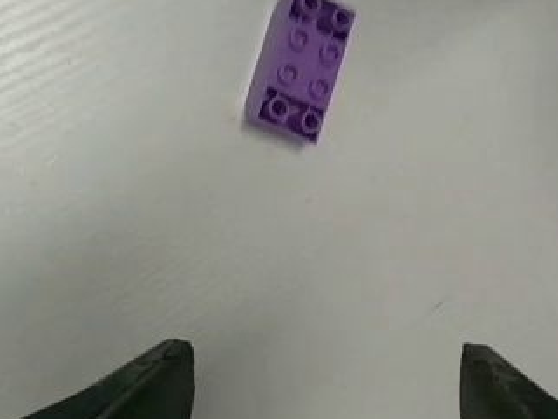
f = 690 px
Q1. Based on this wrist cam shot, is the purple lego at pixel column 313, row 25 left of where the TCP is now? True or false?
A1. true

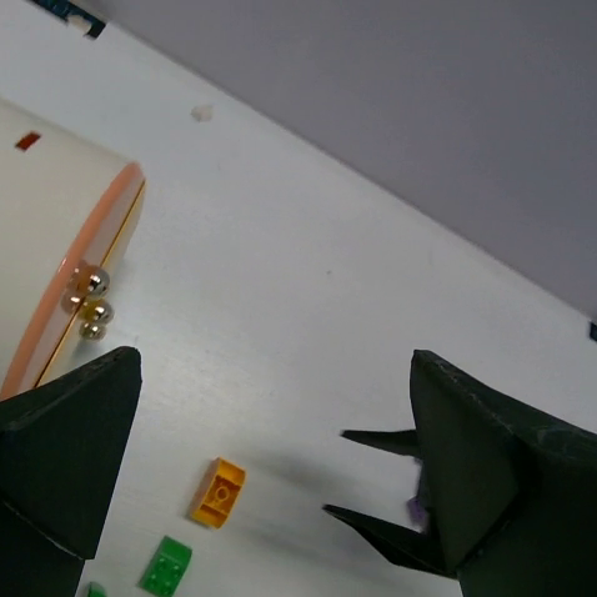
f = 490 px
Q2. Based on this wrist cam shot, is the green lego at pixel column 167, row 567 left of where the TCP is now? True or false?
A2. true

